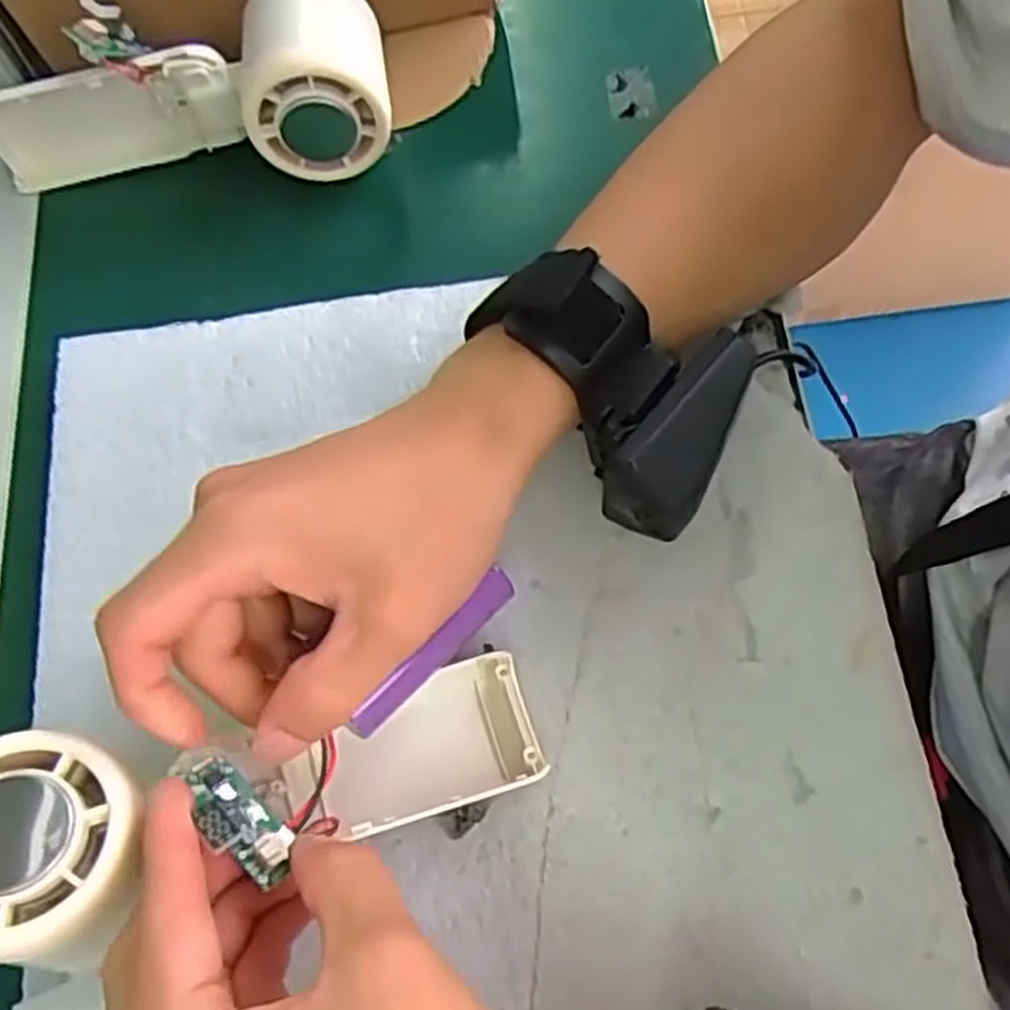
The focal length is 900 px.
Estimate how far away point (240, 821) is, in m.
0.238
